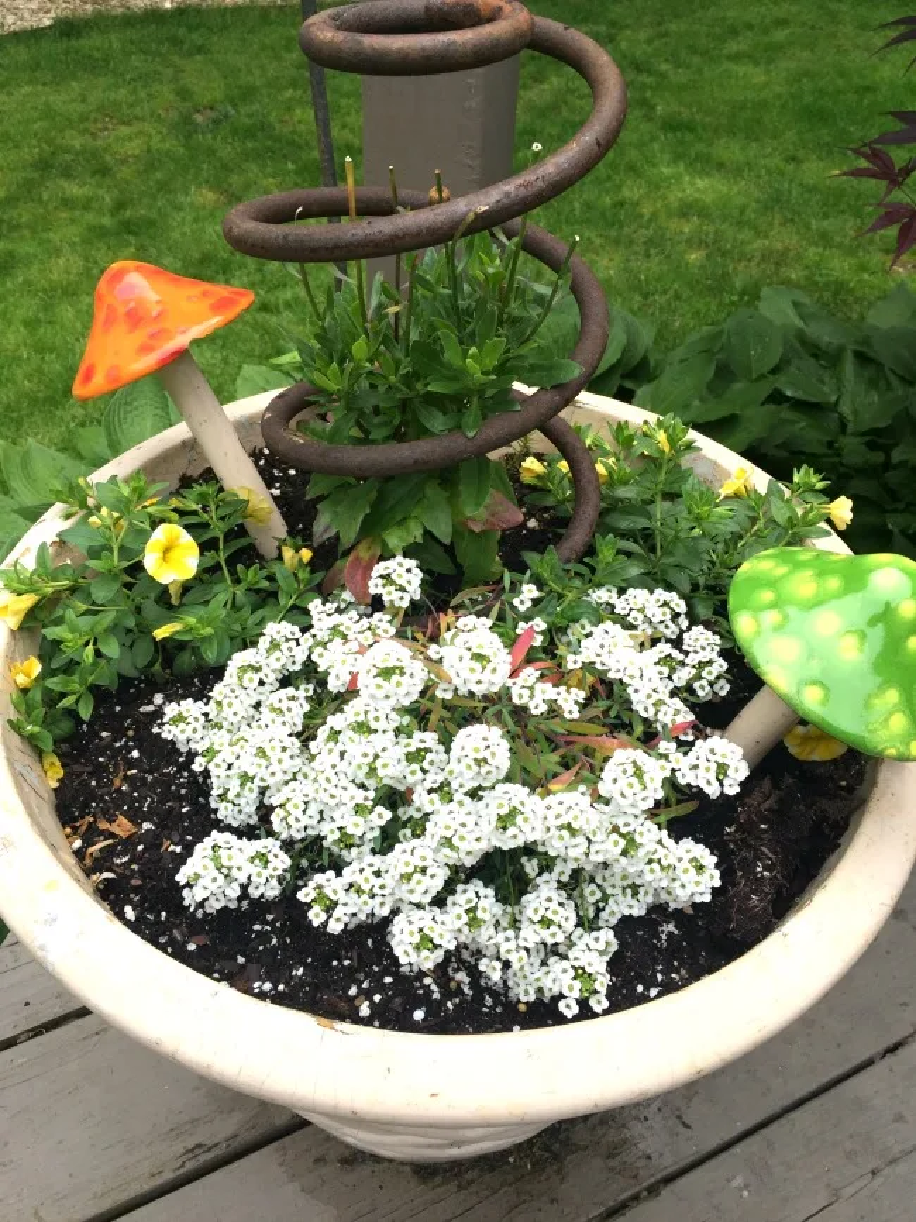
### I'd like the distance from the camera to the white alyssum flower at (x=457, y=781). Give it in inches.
28.3

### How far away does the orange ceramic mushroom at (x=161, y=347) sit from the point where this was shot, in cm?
75.3

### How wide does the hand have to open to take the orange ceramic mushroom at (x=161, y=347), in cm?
10.0

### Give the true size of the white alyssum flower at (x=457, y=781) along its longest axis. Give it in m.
0.281

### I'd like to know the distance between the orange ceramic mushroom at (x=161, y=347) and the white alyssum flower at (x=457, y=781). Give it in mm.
257

